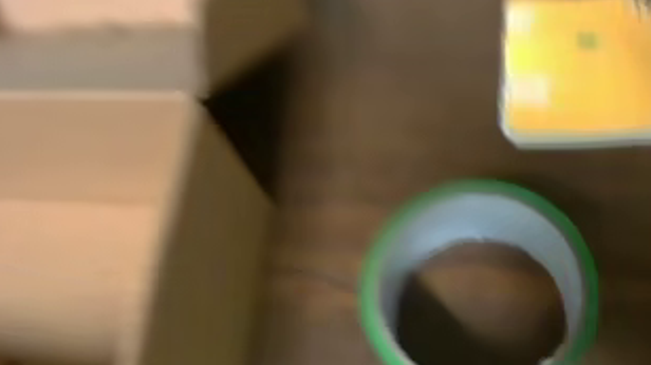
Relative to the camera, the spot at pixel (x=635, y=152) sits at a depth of 312 mm.
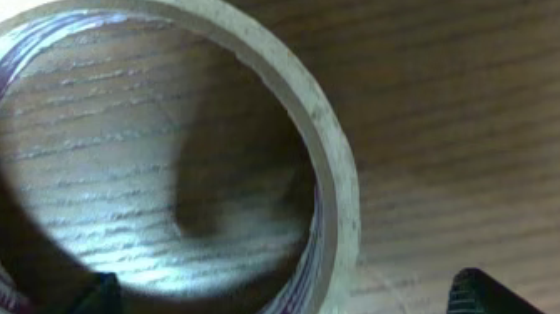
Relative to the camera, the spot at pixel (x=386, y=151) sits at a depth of 118 mm.
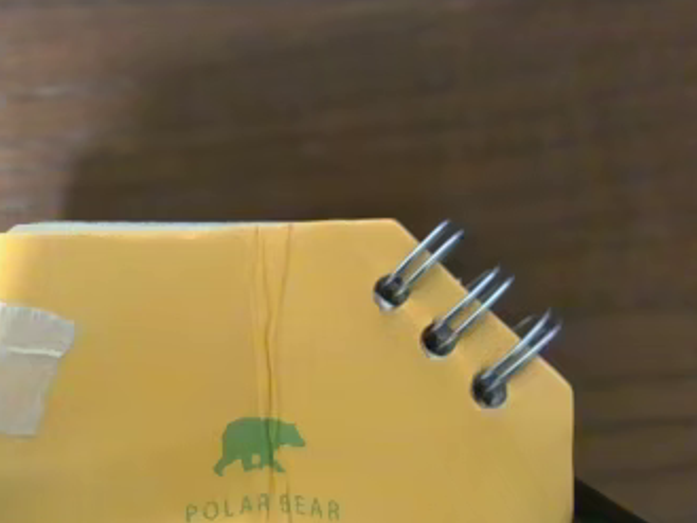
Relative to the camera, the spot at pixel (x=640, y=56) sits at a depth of 105 mm.
